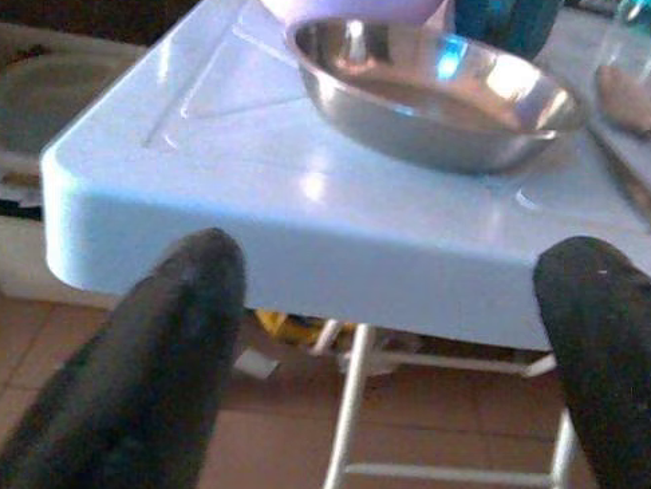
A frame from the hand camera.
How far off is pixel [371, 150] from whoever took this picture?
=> around 241 mm
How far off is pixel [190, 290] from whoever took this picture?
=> around 79 mm
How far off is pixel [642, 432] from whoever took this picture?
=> around 65 mm
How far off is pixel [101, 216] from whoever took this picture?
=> around 177 mm
